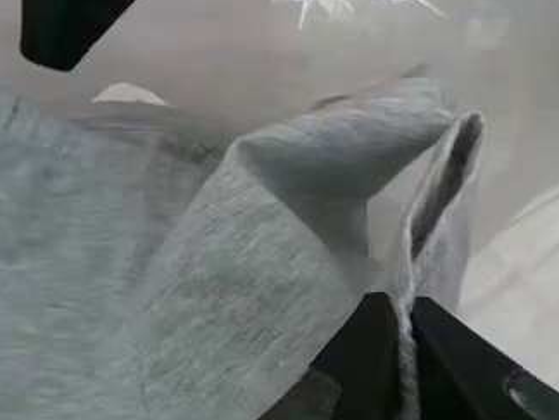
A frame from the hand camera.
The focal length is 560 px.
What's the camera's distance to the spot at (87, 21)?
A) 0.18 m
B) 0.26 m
A) 0.18 m
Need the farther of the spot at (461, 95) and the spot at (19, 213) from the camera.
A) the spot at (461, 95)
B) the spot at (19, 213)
A) the spot at (461, 95)
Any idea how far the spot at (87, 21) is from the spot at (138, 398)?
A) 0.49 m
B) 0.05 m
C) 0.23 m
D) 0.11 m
D) 0.11 m
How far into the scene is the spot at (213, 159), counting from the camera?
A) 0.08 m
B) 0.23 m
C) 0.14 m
B) 0.23 m
